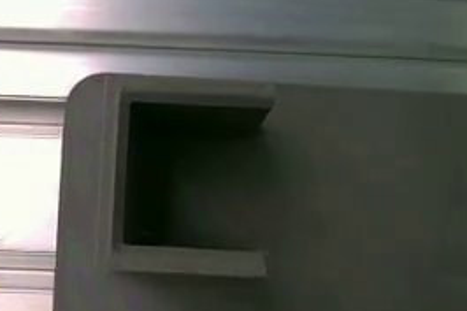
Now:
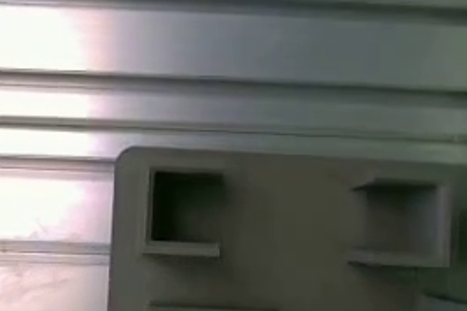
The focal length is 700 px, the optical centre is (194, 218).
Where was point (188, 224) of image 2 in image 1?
[201, 215]
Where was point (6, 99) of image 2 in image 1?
out of view
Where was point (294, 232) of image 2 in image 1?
[393, 232]
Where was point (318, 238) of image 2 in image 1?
[437, 242]
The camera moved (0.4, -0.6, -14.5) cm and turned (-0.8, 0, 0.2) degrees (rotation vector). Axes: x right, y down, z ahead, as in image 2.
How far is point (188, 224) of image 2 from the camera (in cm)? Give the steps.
In image 1: (201, 215)
Lens distortion: small
Corrected for the turn = (201, 215) rotated by (0.8, 0, -0.2) degrees = (201, 205)
Parallax in y = 205 - 224 = -19 px
Pixels from centre = 205 - 218 = -13 px
Depth = (focal length × move down - pixels from centre × move ahead) / parallax = (700 × (-0.6) - (-13) × (-14.5)) / (-19) = (-420 - 188.5) / (-19) = -608.5 / (-19) = 32.0 cm
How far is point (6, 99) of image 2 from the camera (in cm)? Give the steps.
In image 1: out of view, so can't triangulate
Depth ≈ 32.6 cm
